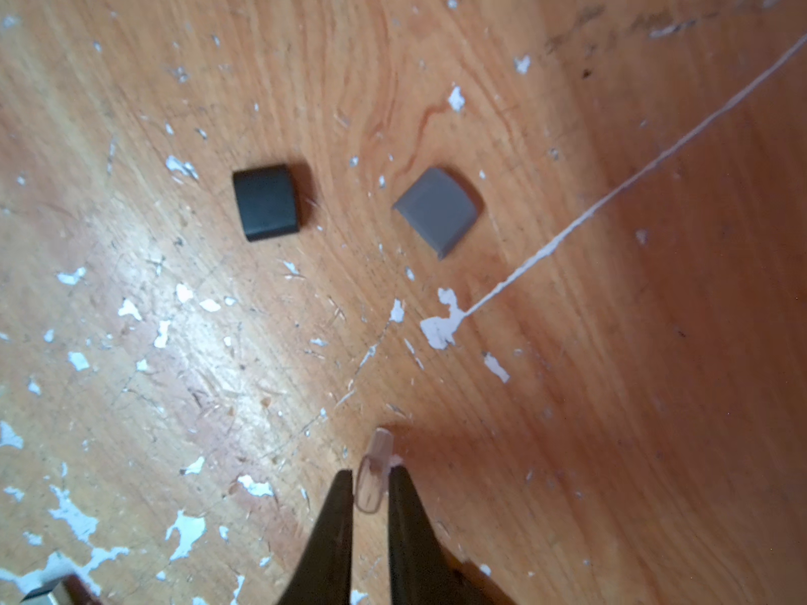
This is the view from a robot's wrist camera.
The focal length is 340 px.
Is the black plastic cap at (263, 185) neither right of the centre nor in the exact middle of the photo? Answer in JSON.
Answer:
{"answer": "yes"}
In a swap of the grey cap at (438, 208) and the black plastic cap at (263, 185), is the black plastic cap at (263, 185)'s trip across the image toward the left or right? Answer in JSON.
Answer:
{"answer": "right"}
